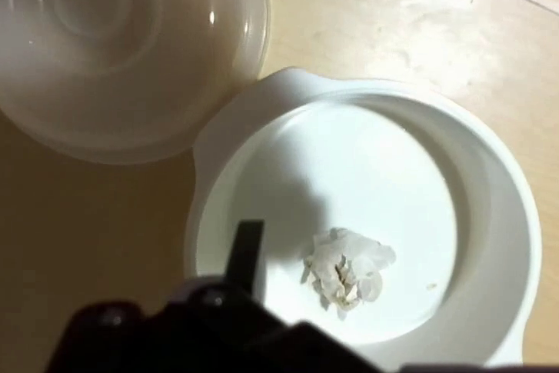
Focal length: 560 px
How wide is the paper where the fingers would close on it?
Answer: 6.1 centimetres
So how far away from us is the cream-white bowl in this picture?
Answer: 36.9 centimetres
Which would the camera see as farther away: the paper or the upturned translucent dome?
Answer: The paper
